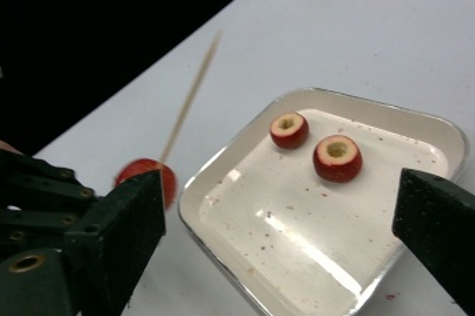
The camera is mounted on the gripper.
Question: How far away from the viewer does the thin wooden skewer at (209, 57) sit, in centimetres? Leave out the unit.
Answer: 42.4

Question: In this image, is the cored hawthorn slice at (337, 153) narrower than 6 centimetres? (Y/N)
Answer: Y

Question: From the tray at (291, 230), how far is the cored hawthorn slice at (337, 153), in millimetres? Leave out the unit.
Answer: 58

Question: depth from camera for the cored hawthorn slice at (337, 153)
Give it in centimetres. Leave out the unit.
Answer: 19.6

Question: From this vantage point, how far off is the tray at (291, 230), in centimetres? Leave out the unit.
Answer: 18.7

